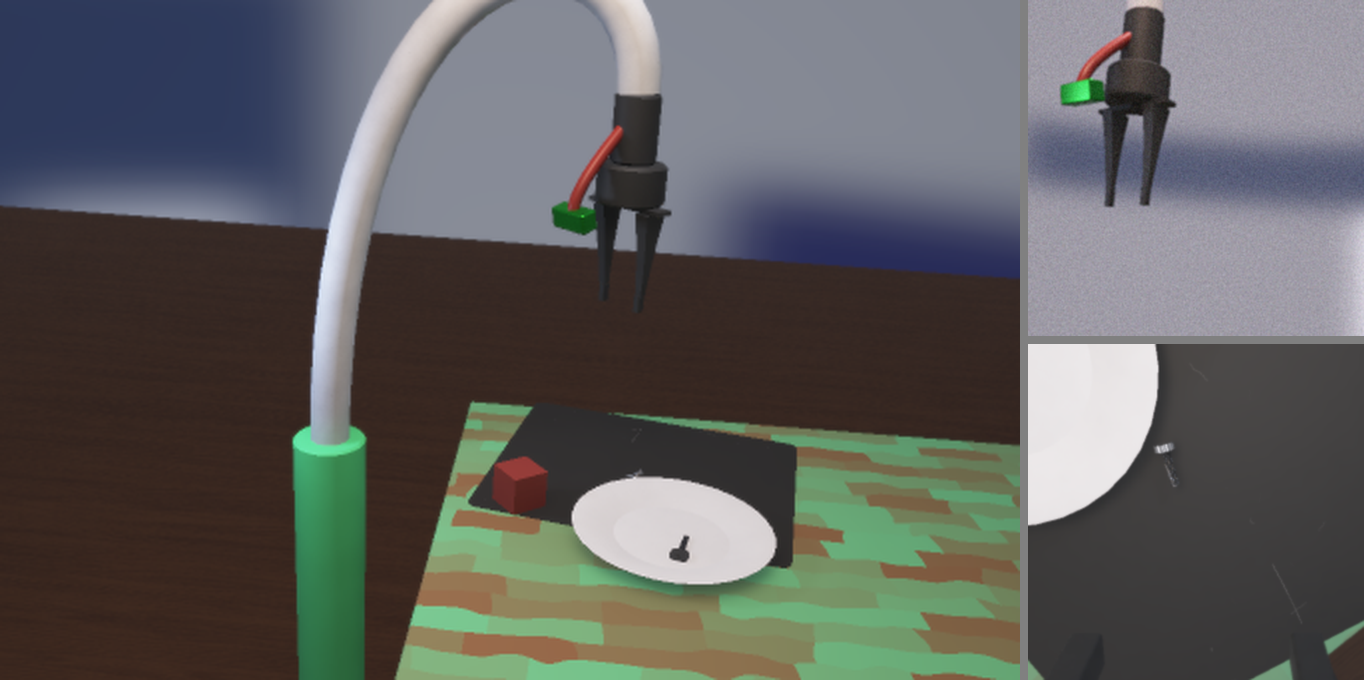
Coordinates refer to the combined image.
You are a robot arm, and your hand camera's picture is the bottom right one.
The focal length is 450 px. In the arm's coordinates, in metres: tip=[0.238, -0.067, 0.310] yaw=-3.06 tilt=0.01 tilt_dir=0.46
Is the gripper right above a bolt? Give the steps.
Bolt: pixel (1167, 459)
Spot straight below the gripper: (1226, 448)
Error right in the picture ≈ -0.041 m
Error up in the picture ≈ -0.007 m
Picture right, in the arm's axes = (cos(yaw), sin(yaw)) = (cos(-3.06), sin(-3.06)) = (-0.997, -0.082)
Picture up, in the arm's axes = (-sin(yaw), cos(yaw)) = (0.082, -0.997)
Move = error right × picture right + error up × picture up = -0.041 × (-0.997, -0.082) + (-0.007) × (0.082, -0.997) = (0.040, 0.010) m
New position = tip + move = (0.238, -0.067) + (0.040, 0.010) = (0.278, -0.057) m
Distance to move = √(0.040² + 0.010²) = 0.041 m
Lined up (within 0.02 m)? 0.041 ≥ 0.02, so no
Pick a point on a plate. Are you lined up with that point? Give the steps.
Plate: pixel (1036, 369)
Spot straight below the gripper: (1226, 448)
Error right in the picture ≈ -0.129 m
Error up in the picture ≈ 0.055 m
Picture right, in the arm's axes = (cos(yaw), sin(yaw)) = (cos(-3.06), sin(-3.06)) = (-0.997, -0.082)
Picture up, in the arm's axes = (-sin(yaw), cos(yaw)) = (0.082, -0.997)
Move = error right × picture right + error up × picture up = -0.129 × (-0.997, -0.082) + 0.055 × (0.082, -0.997) = (0.133, -0.044) m
New position = tip + move = (0.238, -0.067) + (0.133, -0.044) = (0.371, -0.111) m
Distance to move = √(0.133² + (-0.044)²) = 0.140 m
Lined up (within 0.02 m)? 0.140 ≥ 0.02, so no
